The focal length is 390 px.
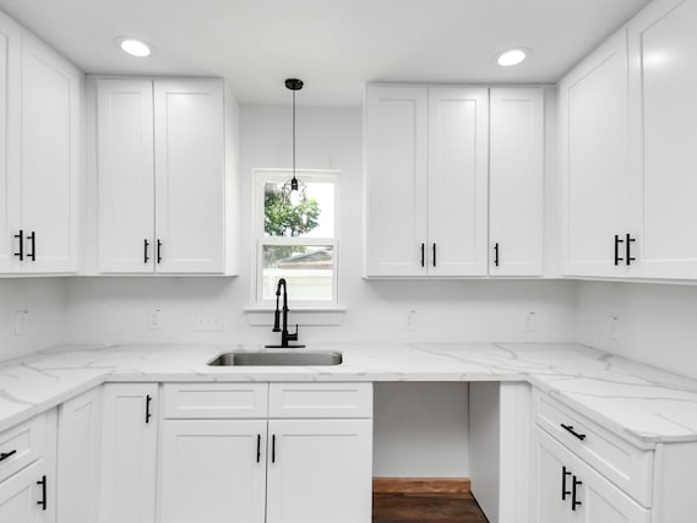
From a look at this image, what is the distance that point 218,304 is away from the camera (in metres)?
2.46

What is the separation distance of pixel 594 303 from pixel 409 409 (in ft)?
4.22

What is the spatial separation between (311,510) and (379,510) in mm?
645

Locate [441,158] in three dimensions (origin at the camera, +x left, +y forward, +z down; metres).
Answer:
(-0.51, 2.18, -0.57)

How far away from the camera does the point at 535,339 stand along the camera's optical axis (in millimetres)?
2528

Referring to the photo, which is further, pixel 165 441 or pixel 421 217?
pixel 421 217

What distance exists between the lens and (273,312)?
246 centimetres

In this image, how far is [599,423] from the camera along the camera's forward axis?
1.34 meters

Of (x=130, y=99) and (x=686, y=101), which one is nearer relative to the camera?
(x=686, y=101)

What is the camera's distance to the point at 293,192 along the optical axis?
2.37 m

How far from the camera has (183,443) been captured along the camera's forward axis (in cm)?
177

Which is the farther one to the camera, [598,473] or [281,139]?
[281,139]

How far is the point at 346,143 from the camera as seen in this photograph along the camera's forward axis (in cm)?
254

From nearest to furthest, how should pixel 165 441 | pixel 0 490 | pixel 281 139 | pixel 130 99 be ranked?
pixel 0 490, pixel 165 441, pixel 130 99, pixel 281 139

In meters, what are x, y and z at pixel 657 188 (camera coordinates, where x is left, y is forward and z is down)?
(-1.16, 1.51, -0.28)

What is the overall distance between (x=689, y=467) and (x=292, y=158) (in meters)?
2.29

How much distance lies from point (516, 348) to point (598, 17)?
1701 millimetres

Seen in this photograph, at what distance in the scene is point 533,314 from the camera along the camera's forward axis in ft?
8.30

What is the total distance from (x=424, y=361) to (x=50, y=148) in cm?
209

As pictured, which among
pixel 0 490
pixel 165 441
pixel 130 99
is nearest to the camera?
pixel 0 490

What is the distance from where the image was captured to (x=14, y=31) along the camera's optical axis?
160cm

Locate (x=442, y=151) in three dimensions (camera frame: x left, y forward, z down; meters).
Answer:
(-0.52, 2.18, -0.61)

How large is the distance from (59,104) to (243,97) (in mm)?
957
